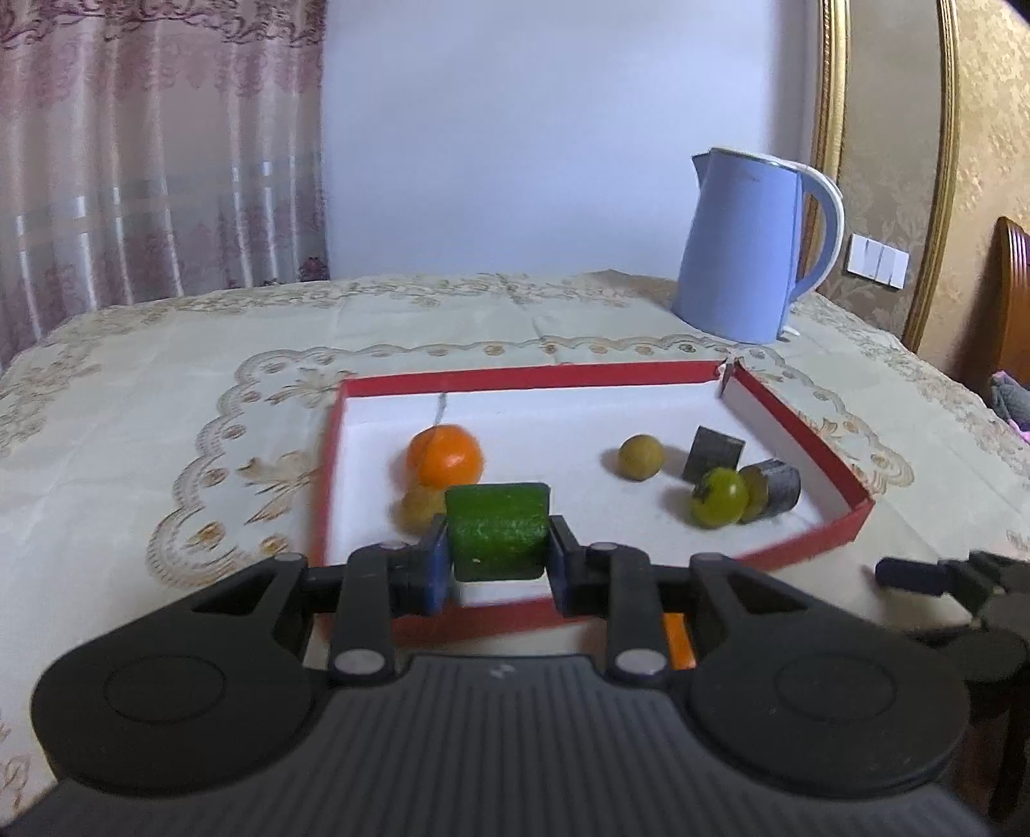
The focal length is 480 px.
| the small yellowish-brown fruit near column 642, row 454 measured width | 2.9 centimetres |
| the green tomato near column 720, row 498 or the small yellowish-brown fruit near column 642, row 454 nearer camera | the green tomato |
